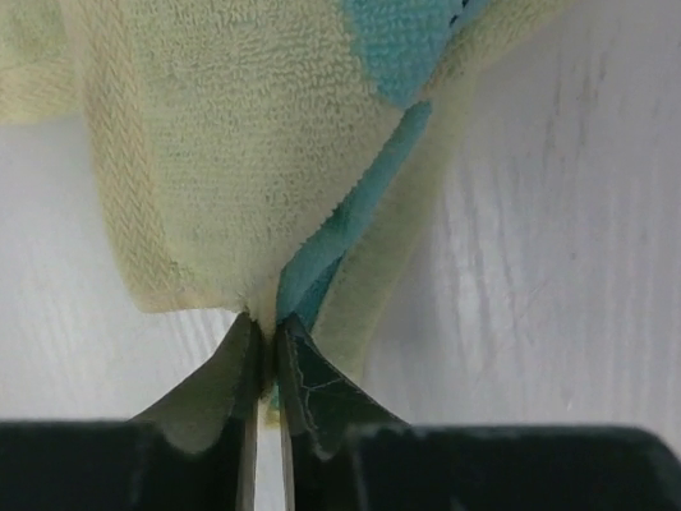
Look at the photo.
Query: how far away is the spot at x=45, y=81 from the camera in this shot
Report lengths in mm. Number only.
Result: 131
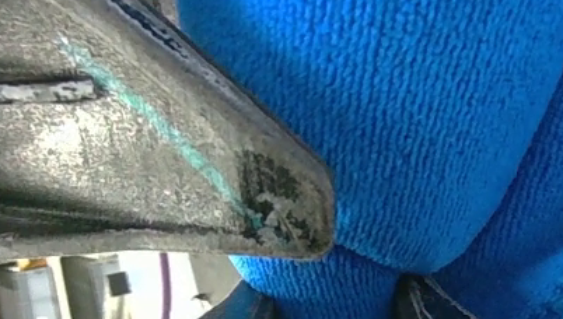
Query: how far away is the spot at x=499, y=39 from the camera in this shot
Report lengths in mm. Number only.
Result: 83
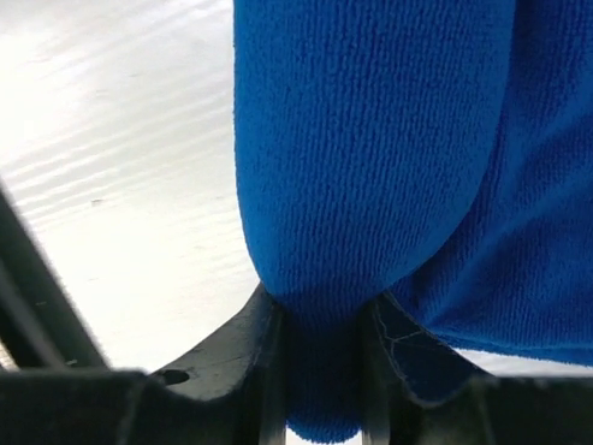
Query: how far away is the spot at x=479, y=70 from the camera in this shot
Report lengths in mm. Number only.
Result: 93
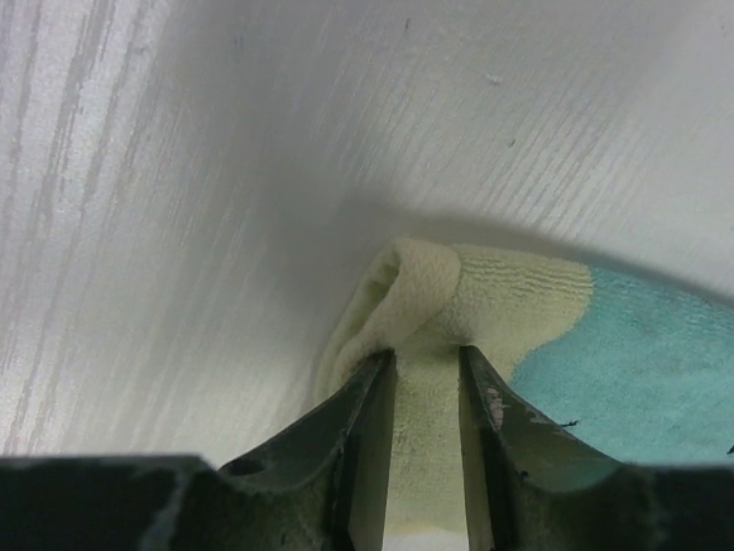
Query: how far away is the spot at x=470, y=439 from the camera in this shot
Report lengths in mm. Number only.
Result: 120
